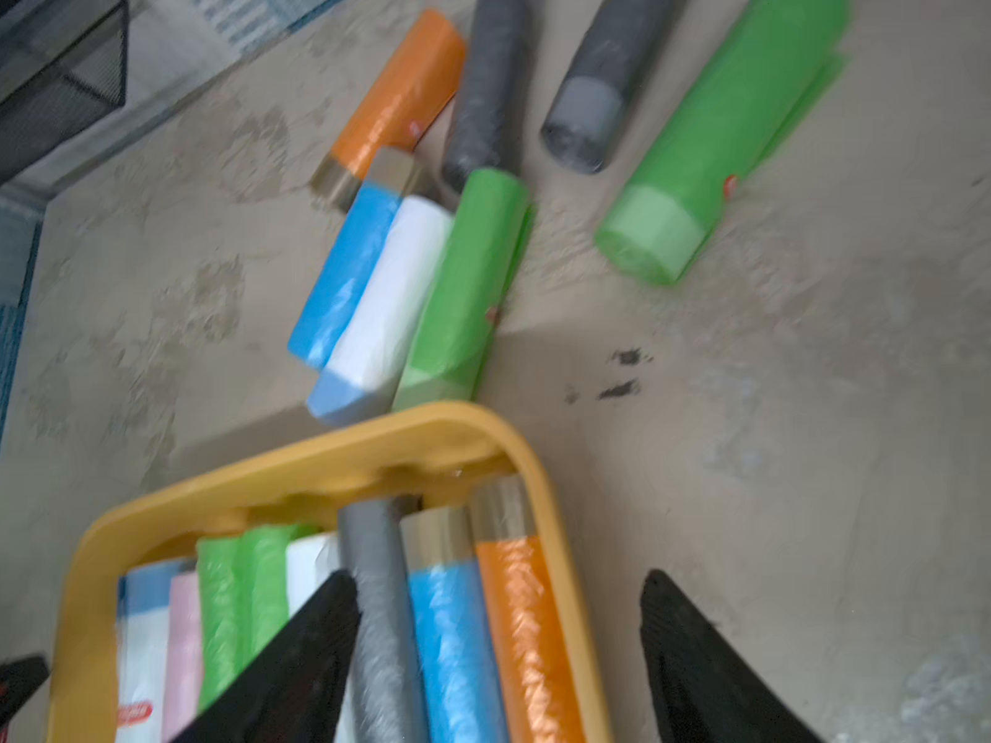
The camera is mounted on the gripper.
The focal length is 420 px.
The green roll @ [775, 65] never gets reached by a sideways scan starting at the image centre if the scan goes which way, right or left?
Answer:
Left
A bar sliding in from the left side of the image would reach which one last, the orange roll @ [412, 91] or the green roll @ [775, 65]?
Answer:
The green roll
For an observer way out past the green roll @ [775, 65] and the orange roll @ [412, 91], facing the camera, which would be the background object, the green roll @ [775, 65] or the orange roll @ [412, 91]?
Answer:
The green roll
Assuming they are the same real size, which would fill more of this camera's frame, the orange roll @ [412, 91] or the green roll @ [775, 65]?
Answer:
The green roll
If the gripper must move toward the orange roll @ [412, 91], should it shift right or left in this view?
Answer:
Left
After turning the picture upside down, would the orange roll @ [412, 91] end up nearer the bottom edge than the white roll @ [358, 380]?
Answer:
Yes
